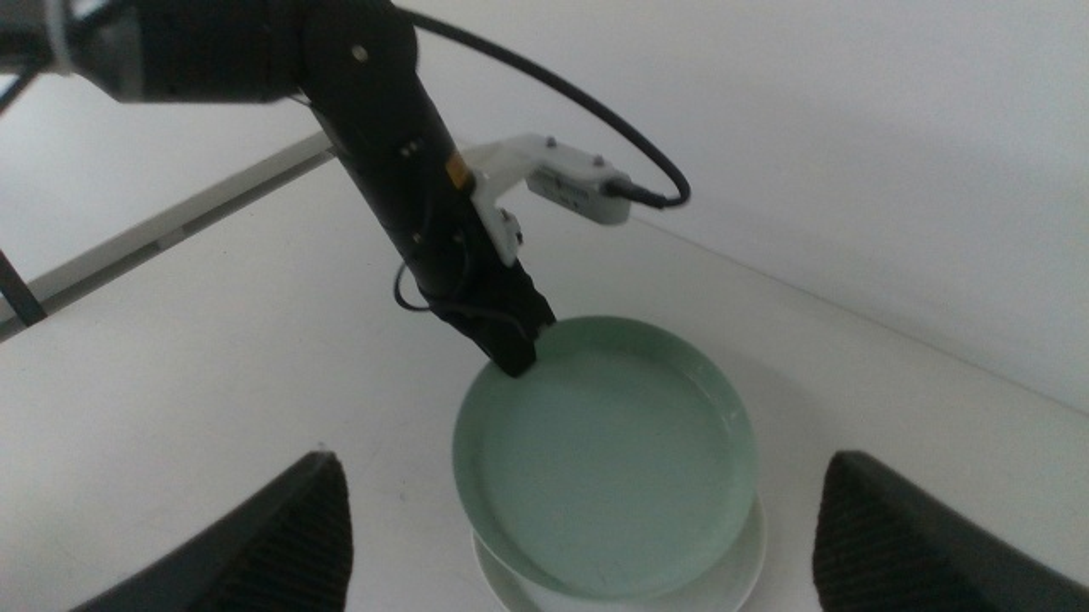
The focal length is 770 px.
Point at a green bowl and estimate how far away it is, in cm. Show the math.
Position in the image: (606, 447)
Endpoints: (479, 538), (732, 388)
Size in the image = √((732 - 479)² + (538 - 388)²) = 294 px
True size ≈ 18.7 cm
Distance from the camera = focal length · true size / size in the image = 770 · 18.7 / 294 = 49.0 cm
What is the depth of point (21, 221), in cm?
77.3
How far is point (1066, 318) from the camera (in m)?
0.53
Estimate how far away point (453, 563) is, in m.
0.49
